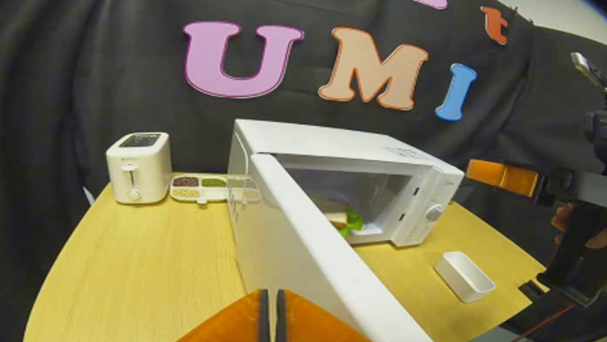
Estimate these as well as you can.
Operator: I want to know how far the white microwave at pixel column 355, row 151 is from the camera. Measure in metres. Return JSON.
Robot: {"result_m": 0.476}
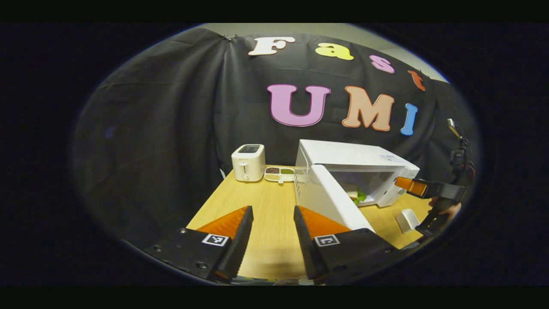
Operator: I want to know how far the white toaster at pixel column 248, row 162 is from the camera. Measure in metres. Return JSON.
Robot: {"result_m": 0.563}
